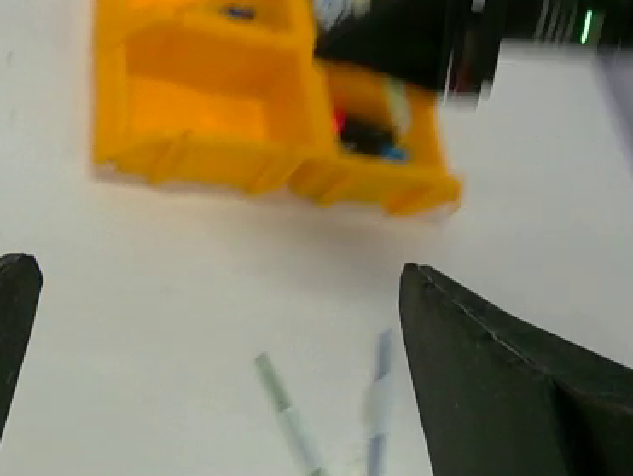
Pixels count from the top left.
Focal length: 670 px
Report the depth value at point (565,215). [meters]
0.805 meters
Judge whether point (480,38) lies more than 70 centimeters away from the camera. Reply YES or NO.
NO
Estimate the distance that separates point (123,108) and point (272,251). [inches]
6.8 inches
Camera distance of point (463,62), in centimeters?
33.9 centimeters
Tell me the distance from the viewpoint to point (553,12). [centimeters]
31.7 centimeters
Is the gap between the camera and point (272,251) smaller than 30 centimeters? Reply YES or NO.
NO
